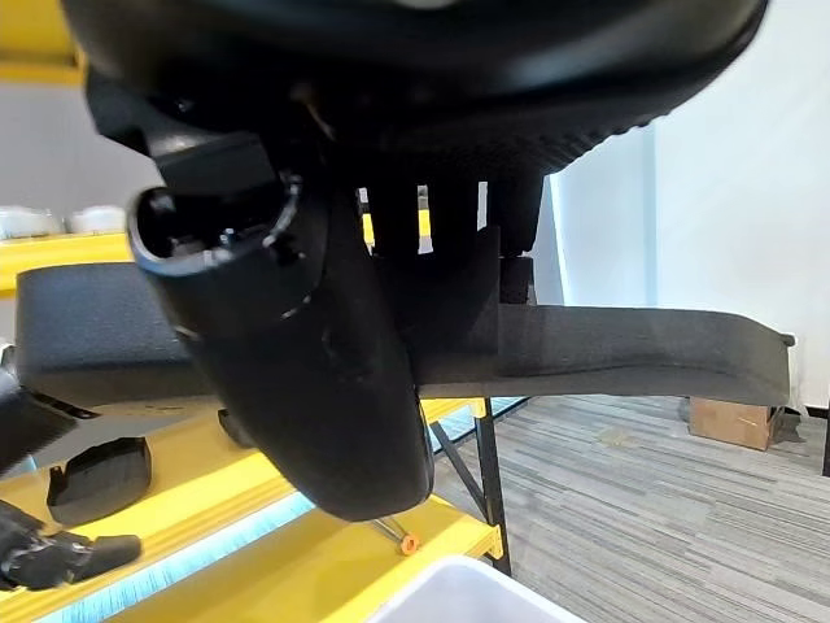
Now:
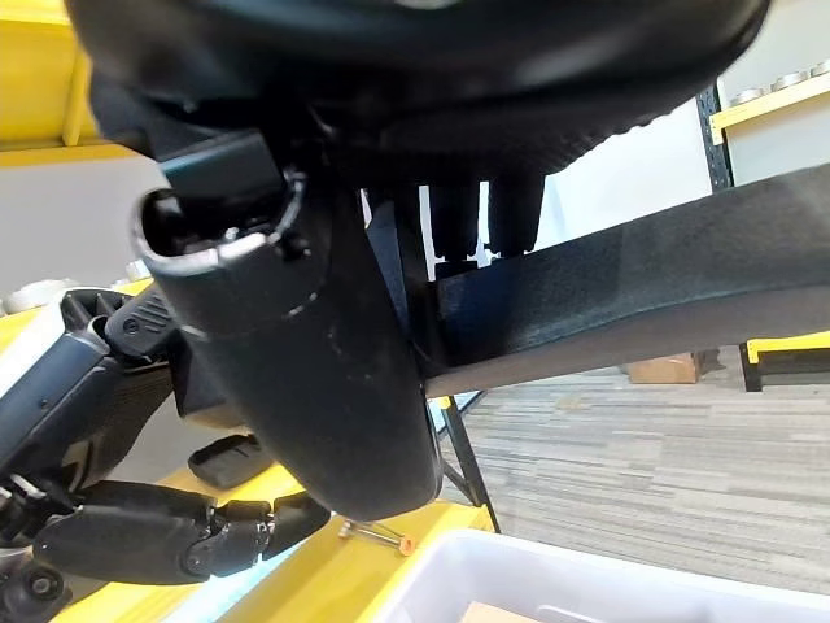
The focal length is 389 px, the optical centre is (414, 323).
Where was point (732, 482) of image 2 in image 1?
[781, 572]
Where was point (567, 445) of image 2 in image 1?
[600, 483]
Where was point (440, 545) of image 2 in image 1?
[441, 568]
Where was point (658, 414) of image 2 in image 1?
[712, 475]
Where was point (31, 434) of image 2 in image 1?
out of view
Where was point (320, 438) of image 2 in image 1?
on the gripper
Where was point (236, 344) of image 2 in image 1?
on the gripper
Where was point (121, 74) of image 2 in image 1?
on the gripper
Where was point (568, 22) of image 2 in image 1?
on the gripper
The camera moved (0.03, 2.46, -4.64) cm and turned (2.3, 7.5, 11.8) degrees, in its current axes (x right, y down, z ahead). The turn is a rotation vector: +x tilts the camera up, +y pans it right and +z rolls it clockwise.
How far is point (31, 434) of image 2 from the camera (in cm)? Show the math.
Same point in image 1: out of view, so can't triangulate
Depth by eye ≈ 15.4 cm
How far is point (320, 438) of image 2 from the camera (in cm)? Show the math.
Same point in image 1: it moves with the camera, so can't triangulate
Depth by eye ≈ 7.5 cm
